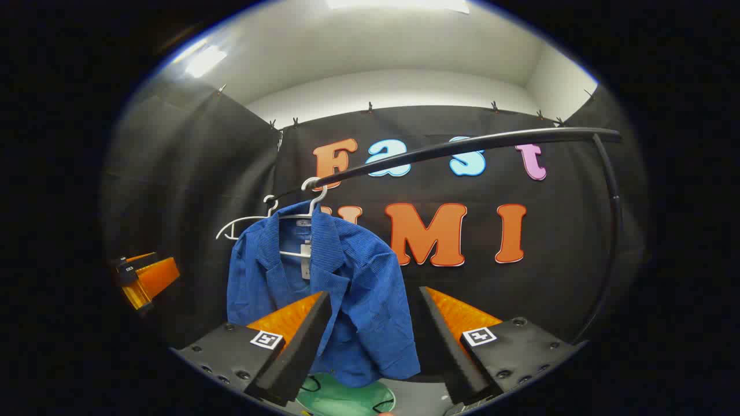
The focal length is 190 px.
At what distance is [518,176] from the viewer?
0.748 metres

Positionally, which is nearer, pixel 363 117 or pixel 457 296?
pixel 457 296

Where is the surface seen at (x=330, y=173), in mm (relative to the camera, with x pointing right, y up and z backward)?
(-212, 230, -933)

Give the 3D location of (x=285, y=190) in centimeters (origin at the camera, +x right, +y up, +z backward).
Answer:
(-44.7, 12.8, -89.1)

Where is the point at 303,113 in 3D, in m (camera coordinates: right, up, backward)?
(-0.768, 1.261, -1.709)

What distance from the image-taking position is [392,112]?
986 mm

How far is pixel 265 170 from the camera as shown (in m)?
0.927

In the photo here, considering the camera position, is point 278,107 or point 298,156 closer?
point 298,156

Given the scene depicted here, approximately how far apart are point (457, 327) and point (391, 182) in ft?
2.692

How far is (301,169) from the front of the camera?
94.2 centimetres

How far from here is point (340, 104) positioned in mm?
1664

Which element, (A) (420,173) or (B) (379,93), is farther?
(B) (379,93)

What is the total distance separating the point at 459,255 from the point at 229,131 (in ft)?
4.364

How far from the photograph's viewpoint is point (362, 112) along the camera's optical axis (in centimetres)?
102.2

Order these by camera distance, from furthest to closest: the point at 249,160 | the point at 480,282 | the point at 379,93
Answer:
the point at 379,93 → the point at 249,160 → the point at 480,282

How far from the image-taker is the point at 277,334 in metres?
0.071

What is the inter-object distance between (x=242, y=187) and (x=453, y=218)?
3.630ft

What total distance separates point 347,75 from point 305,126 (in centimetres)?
158.8

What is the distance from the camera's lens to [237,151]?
775 millimetres

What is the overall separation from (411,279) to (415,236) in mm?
216

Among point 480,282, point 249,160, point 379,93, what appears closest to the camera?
point 480,282

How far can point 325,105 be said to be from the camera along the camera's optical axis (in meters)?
1.692

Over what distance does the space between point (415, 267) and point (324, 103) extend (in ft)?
6.724
